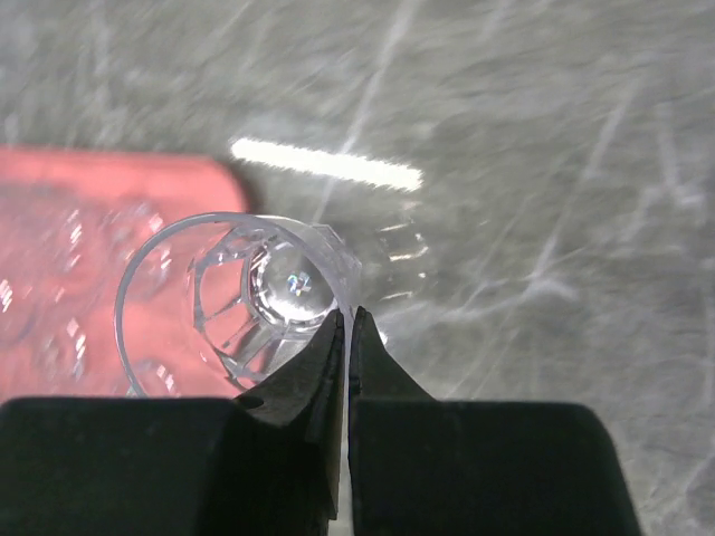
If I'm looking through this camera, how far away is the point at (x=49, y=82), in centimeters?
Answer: 30.7
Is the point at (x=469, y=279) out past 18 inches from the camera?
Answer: no
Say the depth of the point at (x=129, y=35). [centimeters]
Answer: 27.6
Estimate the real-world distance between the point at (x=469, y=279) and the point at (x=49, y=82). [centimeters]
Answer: 31.9
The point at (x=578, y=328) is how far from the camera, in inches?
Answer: 8.3
